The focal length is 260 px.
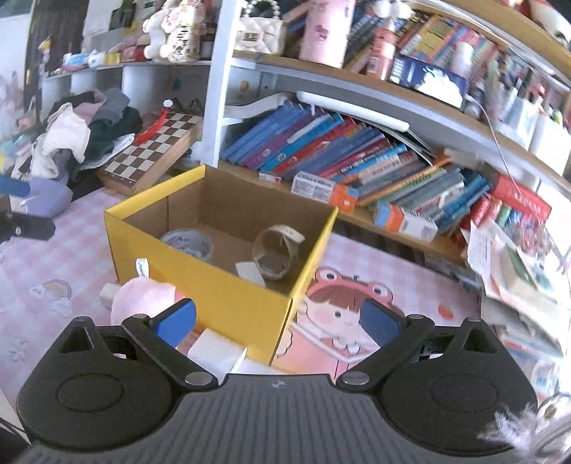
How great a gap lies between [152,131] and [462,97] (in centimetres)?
69.9

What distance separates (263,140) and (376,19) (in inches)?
15.84

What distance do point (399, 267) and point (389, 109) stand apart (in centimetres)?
40.9

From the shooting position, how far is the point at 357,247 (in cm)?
52.8

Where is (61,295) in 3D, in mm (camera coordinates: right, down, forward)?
(-303, 82, 279)

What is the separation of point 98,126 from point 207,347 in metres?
0.62

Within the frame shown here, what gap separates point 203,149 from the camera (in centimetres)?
58.5

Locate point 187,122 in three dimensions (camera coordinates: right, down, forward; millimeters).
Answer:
(-224, -290, 603)

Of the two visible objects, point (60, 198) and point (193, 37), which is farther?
point (193, 37)

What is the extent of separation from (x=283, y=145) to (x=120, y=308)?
50.7cm

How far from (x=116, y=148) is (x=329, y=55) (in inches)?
20.94

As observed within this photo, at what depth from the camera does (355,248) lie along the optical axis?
1.727 feet

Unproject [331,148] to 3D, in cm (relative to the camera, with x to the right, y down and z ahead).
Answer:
(12.4, -20.1, 56.9)

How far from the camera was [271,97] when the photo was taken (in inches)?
20.59

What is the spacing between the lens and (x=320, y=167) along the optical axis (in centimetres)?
59.8

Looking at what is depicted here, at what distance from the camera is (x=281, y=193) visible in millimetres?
407

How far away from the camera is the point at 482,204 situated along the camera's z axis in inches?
18.76

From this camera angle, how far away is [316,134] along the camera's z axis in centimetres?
56.7

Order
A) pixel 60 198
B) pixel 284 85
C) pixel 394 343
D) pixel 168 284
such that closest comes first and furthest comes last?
pixel 394 343
pixel 168 284
pixel 60 198
pixel 284 85

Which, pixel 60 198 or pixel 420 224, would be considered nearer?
pixel 60 198

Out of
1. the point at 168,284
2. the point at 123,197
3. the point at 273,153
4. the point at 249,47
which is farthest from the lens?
the point at 273,153

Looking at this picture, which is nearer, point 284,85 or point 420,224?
point 420,224

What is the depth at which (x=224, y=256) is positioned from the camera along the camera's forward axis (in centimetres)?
43.0
